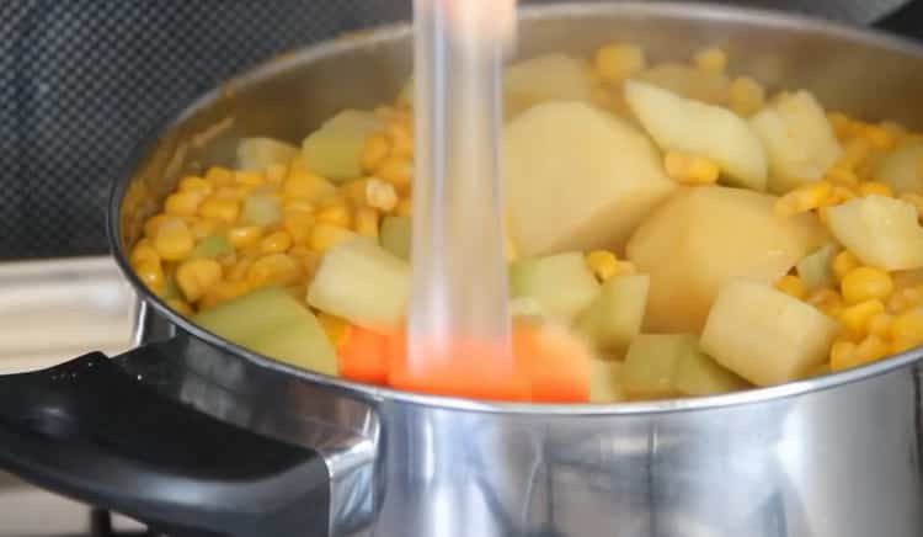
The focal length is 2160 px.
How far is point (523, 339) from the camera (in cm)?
47.1
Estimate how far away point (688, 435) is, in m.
0.43
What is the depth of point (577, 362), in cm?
46.7
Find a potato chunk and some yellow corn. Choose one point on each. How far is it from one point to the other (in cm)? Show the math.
Potato chunk: at (714, 251), depth ≈ 50.6 cm
Yellow corn: at (691, 169), depth ≈ 52.0 cm
Offset across the image ≈ 2.0 cm
Depth offset = 52.0 - 50.6 = 1.4 cm
Distance = sqrt(offset across the image^2 + depth offset^2) = sqrt(2.0^2 + 1.4^2) = 2.4 cm
